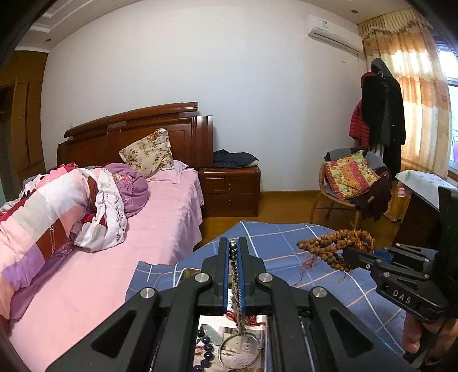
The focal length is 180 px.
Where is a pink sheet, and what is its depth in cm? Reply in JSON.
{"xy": [108, 267], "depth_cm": 48.7}
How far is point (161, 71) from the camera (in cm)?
138.1
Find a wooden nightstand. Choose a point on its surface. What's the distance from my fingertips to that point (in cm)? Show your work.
Where the fingertips would meet: pixel (230, 243), depth ≈ 13.1 cm
Wooden nightstand: pixel (231, 190), depth ≈ 155.5 cm
Forward = object depth − fingertip depth = 155.5 − 13.1 = 142.4 cm
Right of the fingertips ≈ 0.7 cm
Down from the fingertips ≈ -9.8 cm
Total distance = √(forward² + right² + down²) = √(142.4² + 0.7² + (-9.8)²) = 142.7 cm
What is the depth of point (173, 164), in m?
1.396
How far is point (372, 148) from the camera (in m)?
1.354
